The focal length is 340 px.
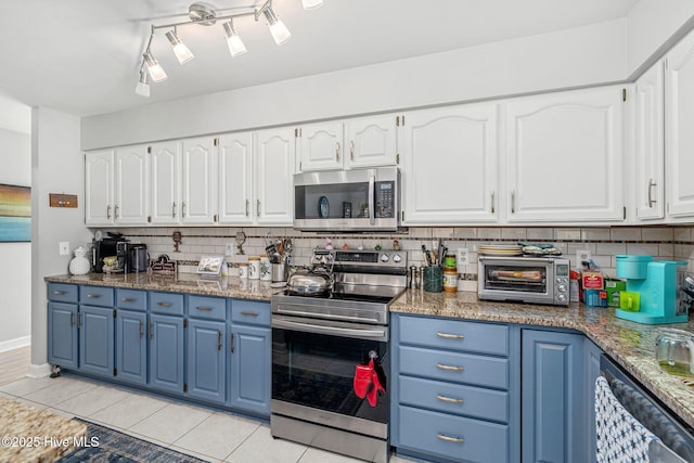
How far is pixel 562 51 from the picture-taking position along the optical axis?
195 cm

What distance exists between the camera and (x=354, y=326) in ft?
6.63

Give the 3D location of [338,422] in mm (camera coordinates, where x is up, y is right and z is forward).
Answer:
(-1146, -49, 2061)

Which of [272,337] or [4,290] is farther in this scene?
[4,290]

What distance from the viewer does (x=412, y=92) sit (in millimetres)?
2258

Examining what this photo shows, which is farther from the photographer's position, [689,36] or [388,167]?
[388,167]

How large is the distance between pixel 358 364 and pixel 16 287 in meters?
4.19

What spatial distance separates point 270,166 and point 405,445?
6.88 feet

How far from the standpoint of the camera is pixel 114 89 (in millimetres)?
2779

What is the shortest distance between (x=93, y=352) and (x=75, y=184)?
1.68 meters

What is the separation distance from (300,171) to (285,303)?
3.25ft

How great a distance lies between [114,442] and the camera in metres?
2.18

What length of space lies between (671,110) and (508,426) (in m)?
1.70

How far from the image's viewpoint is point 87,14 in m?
1.82

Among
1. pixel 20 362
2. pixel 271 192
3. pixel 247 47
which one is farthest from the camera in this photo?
pixel 20 362

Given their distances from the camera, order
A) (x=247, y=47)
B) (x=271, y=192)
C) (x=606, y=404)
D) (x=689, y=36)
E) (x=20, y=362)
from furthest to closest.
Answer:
(x=20, y=362) > (x=271, y=192) > (x=247, y=47) > (x=689, y=36) > (x=606, y=404)

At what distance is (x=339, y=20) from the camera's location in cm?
187

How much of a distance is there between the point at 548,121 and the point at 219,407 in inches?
115

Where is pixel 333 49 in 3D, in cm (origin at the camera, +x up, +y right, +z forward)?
(115, -9, 216)

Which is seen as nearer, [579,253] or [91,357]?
[579,253]

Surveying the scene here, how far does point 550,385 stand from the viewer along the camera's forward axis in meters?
1.71

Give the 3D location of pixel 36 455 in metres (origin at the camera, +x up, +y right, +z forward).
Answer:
(-0.43, -0.59, 0.66)

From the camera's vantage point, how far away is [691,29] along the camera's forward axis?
4.65ft
